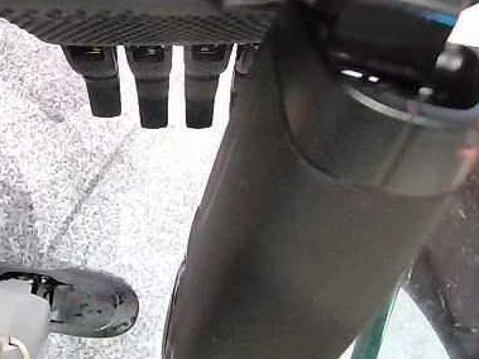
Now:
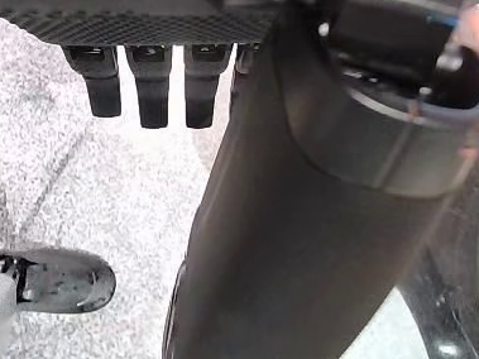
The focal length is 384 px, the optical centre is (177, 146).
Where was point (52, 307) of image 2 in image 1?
[75, 330]
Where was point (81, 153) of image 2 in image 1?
[111, 175]
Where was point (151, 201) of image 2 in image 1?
[176, 226]
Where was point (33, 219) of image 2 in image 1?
[61, 238]
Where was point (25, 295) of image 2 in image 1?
[52, 315]
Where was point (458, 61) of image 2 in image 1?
on the gripper
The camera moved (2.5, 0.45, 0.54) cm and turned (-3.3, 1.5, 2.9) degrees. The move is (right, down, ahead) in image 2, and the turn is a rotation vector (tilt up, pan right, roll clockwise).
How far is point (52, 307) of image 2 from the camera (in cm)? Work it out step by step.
In image 1: (75, 330)
Lens distortion: small
With the camera's turn undone = (75, 330) rotated by (3.3, -1.5, -2.9) degrees = (76, 310)
Shift in x = 76 − 52 = 24 px
Pixels from centre = 76 − 177 = -101 px
Depth = (focal length × move right − pixels from centre × move ahead) / shift = (384 × 2.5 − (-101) × 0.54) / 24 = (960 − (-54.54)) / 24 = 1014.54 / 24 = 42.3 cm
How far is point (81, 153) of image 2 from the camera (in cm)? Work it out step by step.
In image 1: (111, 175)
Lens distortion: small
With the camera's turn undone = (111, 175) rotated by (3.3, -1.5, -2.9) degrees = (102, 156)
Shift in x = 102 − 81 = 21 px
Pixels from centre = 102 − 177 = -75 px
Depth = (focal length × move right − pixels from centre × move ahead) / shift = (384 × 2.5 − (-75) × 0.54) / 21 = (960 − (-40.5)) / 21 = 1000.5 / 21 = 47.6 cm
